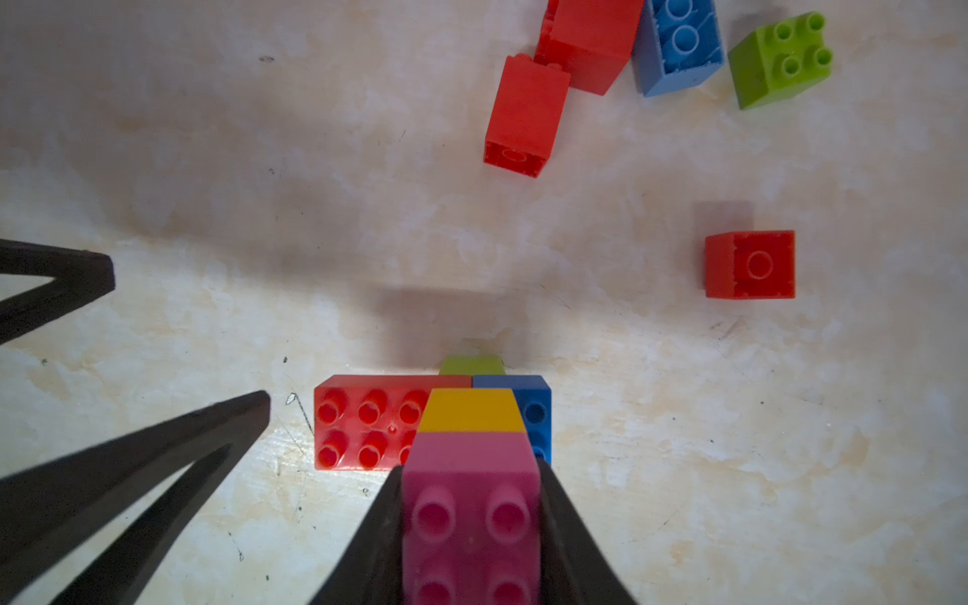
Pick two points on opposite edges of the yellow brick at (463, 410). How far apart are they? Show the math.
Real size: about 3.0 cm
Edge pixels: (424, 410), (518, 410)
Apparent size = 518 - 424 = 94 px
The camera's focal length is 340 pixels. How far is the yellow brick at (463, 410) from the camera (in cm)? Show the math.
Distance = focal length * real size / apparent size = 340 * 3.0 / 94 = 10.9 cm
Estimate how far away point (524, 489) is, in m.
0.078
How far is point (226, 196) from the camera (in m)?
0.182
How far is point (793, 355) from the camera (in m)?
0.185
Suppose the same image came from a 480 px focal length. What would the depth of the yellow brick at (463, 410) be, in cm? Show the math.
Distance = focal length * real size / apparent size = 480 * 3.0 / 94 = 15.3 cm
